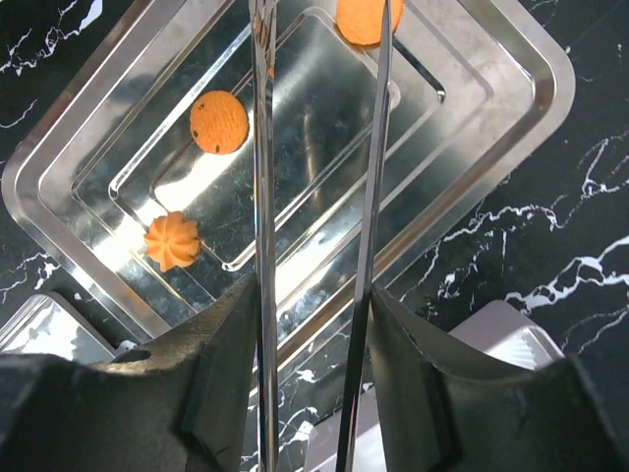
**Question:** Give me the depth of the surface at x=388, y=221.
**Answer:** Around 28 cm.

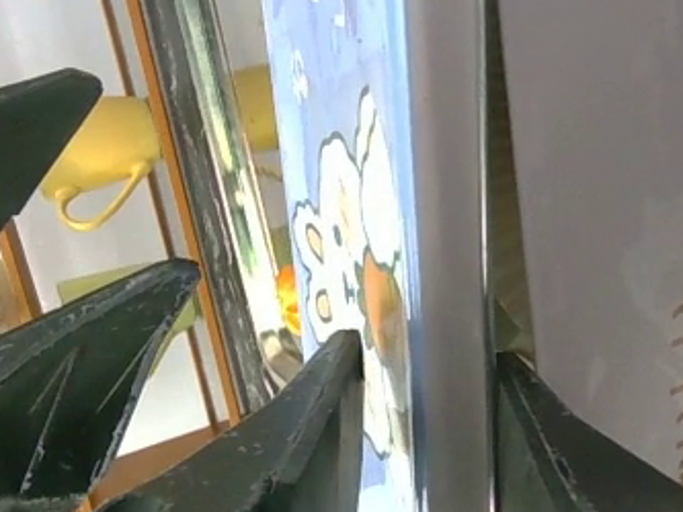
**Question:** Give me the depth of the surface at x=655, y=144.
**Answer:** Around 13 cm.

